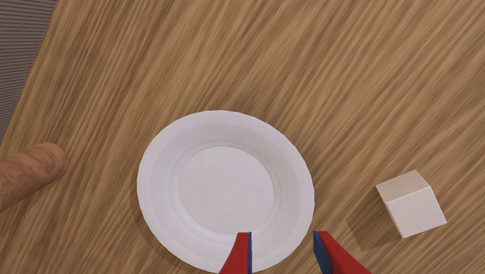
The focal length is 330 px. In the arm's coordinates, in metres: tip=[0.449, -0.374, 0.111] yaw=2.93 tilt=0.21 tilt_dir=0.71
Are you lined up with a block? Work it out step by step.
Block: pixel (411, 204)
Where the gripper would land: (288, 142)
Gap right in the picture ≈ 0.083 m
Gap up in the picture ≈ -0.037 m
Picture right, in the arm's axes = (cos(yaw), sin(yaw)) = (cos(2.93), sin(2.93)) = (-0.978, 0.210)
Picture up, in the arm's axes = (-sin(yaw), cos(yaw)) = (-0.210, -0.978)
Move = gap right × picture right + gap up × picture up = 0.083 × (-0.978, 0.210) + (-0.037) × (-0.210, -0.978) = (-0.073, 0.054) m
Goal = tip + move = (0.449, -0.374) + (-0.073, 0.054) = (0.376, -0.320) m
Distance to move = √((-0.073)² + 0.054²) = 0.091 m
Lined up (within 0.02 m)? 0.091 ≥ 0.02, so no
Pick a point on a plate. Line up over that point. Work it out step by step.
Plate: pixel (225, 189)
Where the gripper would land: (288, 142)
Gap right in the picture ≈ -0.051 m
Gap up in the picture ≈ -0.045 m
Picture right, in the arm's axes = (cos(yaw), sin(yaw)) = (cos(2.93), sin(2.93)) = (-0.978, 0.210)
Picture up, in the arm's axes = (-sin(yaw), cos(yaw)) = (-0.210, -0.978)
Move = gap right × picture right + gap up × picture up = -0.051 × (-0.978, 0.210) + (-0.045) × (-0.210, -0.978) = (0.059, 0.033) m
Goal = tip + move = (0.449, -0.374) + (0.059, 0.033) = (0.508, -0.341) m
Distance to move = √(0.059² + 0.033²) = 0.068 m
Lined up before moving (within 0.02 m)? 0.068 ≥ 0.02, so no
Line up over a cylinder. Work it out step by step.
Cylinder: pixel (30, 172)
Where the gripper would land: (288, 142)
Gap right in the picture ≈ -0.191 m
Gap up in the picture ≈ -0.016 m
Picture right, in the arm's axes = (cos(yaw), sin(yaw)) = (cos(2.93), sin(2.93)) = (-0.978, 0.210)
Picture up, in the arm's axes = (-sin(yaw), cos(yaw)) = (-0.210, -0.978)
Move = gap right × picture right + gap up × picture up = -0.191 × (-0.978, 0.210) + (-0.016) × (-0.210, -0.978) = (0.190, -0.024) m
Goal = tip + move = (0.449, -0.374) + (0.190, -0.024) = (0.639, -0.398) m
Distance to move = √(0.190² + (-0.024)²) = 0.192 m
Lined up before moving (within 0.02 m)? 0.192 ≥ 0.02, so no
